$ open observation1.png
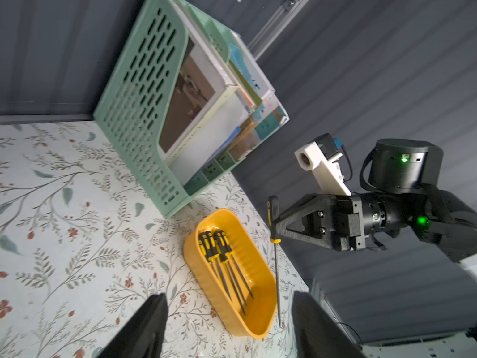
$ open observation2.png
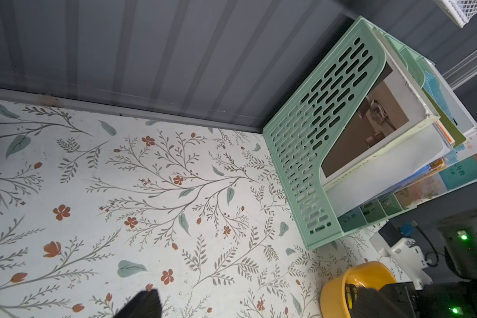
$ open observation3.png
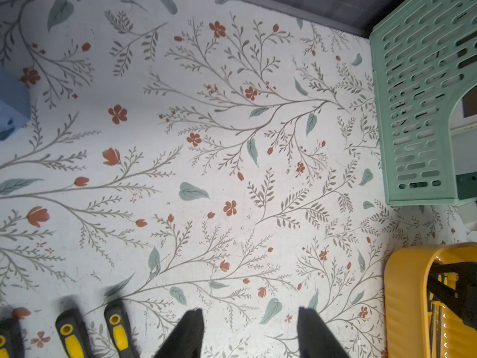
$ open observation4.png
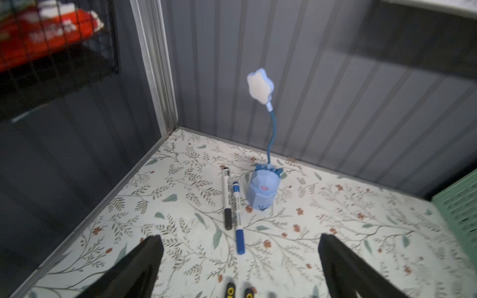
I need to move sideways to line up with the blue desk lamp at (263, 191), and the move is forty-nine millimetres to the right.
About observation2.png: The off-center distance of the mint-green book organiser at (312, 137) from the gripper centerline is one hundred four millimetres to the right.
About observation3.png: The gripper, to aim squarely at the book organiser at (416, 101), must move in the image up.
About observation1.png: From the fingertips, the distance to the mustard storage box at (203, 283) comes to three hundred forty millimetres.
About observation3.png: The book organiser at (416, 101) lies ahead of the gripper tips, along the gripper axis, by two hundred forty-seven millimetres.
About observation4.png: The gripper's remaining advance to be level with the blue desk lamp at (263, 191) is one hundred ninety-three millimetres.
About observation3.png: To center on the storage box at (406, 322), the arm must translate right.
